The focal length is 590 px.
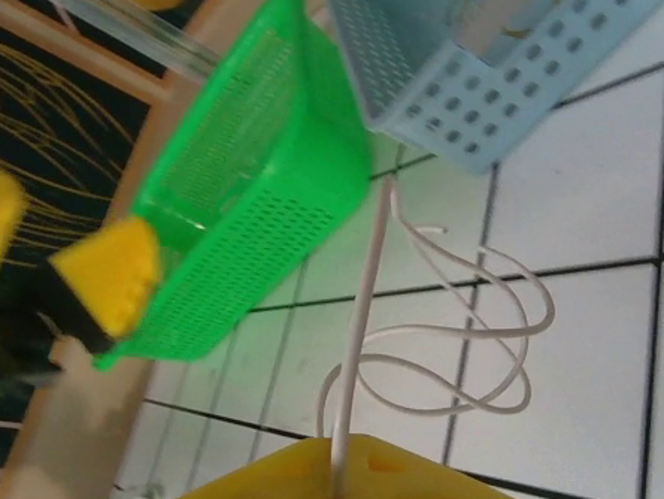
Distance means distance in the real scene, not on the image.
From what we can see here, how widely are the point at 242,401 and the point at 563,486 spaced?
1.012ft

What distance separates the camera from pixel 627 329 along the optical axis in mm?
243

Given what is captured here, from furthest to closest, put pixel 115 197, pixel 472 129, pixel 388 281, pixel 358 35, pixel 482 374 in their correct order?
pixel 115 197
pixel 358 35
pixel 388 281
pixel 472 129
pixel 482 374

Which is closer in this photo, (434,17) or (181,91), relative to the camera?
(434,17)

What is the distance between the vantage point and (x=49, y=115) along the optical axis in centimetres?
76.6

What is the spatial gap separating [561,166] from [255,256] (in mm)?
246

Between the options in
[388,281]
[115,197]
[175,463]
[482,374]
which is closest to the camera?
[482,374]

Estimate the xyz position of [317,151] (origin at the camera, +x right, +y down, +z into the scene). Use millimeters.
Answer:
(-10, -67, 405)

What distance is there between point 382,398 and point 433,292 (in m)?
0.069

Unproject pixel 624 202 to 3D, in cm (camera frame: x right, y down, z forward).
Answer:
(13.3, -2.1, 26.8)

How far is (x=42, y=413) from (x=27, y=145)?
13.26 inches

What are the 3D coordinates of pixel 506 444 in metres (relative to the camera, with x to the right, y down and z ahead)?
(0.080, 0.089, 0.269)

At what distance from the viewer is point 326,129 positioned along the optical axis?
1.350 feet

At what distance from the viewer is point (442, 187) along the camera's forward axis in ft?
1.257

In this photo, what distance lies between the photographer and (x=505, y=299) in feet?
0.996

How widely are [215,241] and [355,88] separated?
159 mm

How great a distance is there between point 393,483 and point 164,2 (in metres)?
0.840

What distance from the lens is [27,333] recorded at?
0.295 metres

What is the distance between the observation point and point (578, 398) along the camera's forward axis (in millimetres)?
249

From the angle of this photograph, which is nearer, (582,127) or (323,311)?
(582,127)

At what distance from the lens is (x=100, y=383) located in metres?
0.750

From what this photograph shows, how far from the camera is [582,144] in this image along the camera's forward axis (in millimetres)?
301

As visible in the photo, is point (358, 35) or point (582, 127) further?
point (358, 35)
